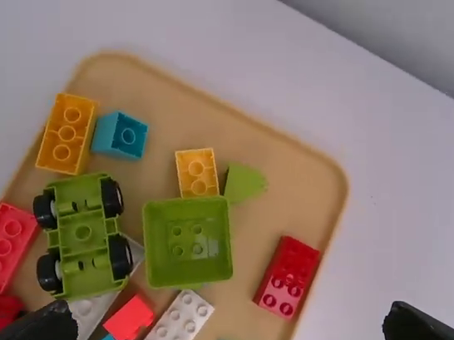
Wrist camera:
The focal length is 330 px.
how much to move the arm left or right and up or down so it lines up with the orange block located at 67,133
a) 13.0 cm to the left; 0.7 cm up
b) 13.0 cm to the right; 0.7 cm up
a
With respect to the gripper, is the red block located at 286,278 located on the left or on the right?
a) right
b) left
a
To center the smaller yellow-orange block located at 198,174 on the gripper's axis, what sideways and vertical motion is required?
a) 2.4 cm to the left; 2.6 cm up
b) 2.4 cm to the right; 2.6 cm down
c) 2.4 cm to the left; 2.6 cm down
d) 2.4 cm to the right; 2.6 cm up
c
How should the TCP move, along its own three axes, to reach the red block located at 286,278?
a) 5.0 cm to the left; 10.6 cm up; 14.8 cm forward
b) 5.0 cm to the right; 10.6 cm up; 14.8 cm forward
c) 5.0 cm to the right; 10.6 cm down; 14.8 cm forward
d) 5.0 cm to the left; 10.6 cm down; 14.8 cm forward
c
